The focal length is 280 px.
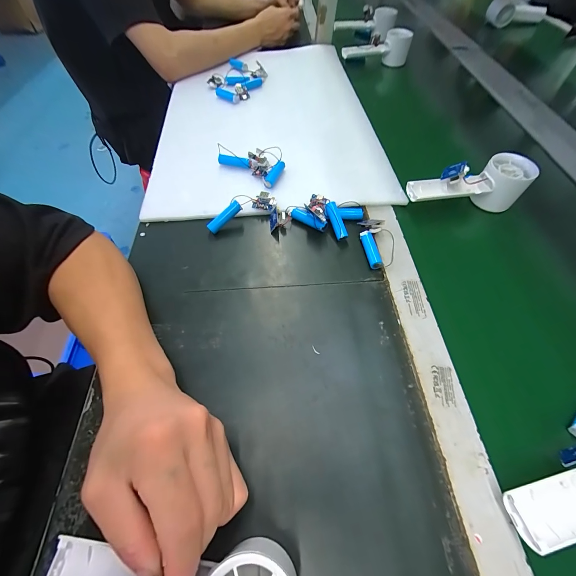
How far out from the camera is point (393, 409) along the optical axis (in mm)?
247

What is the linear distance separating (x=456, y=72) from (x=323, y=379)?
1.809 meters

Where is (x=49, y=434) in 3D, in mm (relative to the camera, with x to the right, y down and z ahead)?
(-279, 171, 327)

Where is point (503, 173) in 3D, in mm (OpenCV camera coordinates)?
(290, -155, 381)

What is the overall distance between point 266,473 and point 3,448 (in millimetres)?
237

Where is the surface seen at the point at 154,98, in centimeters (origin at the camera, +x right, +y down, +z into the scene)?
(-31.9, -45.0, 67.0)

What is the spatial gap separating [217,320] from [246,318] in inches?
1.23

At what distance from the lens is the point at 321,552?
20.3cm

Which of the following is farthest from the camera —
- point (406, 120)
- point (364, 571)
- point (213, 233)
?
point (406, 120)

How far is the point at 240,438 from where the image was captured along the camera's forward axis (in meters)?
0.241

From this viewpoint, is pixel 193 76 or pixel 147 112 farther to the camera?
pixel 147 112

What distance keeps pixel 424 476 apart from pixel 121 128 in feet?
3.472

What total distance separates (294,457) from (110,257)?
26.5 centimetres

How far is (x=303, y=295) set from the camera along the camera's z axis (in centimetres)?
31.6

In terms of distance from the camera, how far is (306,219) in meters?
0.364

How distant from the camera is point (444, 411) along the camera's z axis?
9.76 inches

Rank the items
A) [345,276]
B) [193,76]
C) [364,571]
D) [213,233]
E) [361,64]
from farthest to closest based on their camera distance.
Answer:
[361,64] > [193,76] > [213,233] > [345,276] > [364,571]

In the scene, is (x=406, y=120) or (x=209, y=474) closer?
(x=209, y=474)

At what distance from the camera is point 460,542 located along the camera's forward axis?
0.656 feet

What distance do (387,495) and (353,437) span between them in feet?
0.147

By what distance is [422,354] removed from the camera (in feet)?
0.906

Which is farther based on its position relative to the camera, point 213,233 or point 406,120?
point 406,120

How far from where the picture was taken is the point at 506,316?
46.8cm
